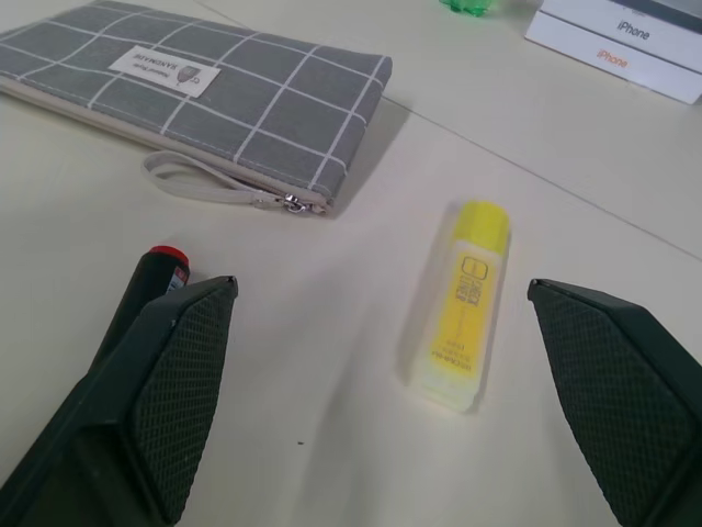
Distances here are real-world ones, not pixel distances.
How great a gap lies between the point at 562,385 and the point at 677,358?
0.089 feet

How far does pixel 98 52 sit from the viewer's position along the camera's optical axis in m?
0.247

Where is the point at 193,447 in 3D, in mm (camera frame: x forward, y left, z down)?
(72, 25, 31)

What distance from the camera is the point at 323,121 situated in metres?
0.235

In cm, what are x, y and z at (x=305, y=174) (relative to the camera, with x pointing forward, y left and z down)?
(21.5, 2.0, -4.4)

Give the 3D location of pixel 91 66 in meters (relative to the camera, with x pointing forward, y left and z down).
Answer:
(0.237, 0.140, -0.108)

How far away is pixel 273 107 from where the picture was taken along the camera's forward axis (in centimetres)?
23.4

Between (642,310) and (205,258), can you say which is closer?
(642,310)

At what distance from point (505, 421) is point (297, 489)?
8.3 centimetres

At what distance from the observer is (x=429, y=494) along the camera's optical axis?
144mm

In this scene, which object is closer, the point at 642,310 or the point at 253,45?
the point at 642,310

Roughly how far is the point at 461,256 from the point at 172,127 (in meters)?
0.155

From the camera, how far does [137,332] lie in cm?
6.8

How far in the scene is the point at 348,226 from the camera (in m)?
0.215

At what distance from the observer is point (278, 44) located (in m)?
0.266

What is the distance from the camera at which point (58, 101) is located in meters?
0.223

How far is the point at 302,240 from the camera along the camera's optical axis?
20.3cm

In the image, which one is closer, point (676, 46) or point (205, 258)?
point (205, 258)

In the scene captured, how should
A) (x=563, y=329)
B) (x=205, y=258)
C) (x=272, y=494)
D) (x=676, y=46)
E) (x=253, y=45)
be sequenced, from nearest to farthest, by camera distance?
1. (x=563, y=329)
2. (x=272, y=494)
3. (x=205, y=258)
4. (x=253, y=45)
5. (x=676, y=46)

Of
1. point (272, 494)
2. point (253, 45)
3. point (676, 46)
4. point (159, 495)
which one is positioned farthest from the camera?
point (676, 46)

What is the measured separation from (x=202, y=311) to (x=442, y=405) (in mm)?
116

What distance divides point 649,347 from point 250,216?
0.568 ft

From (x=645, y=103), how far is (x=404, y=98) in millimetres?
255
